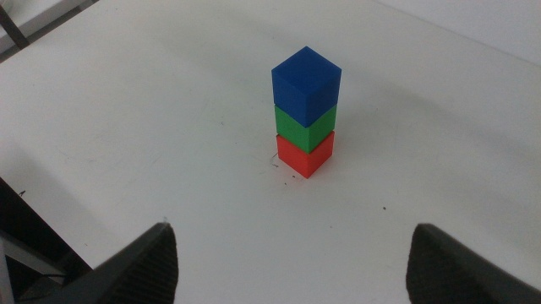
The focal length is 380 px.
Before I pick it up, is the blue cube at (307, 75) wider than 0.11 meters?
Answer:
nope
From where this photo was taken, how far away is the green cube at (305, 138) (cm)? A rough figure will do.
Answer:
42 centimeters
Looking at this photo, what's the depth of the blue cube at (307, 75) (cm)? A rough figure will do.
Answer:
36 centimeters
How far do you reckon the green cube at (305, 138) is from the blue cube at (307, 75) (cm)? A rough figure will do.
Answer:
8 centimeters
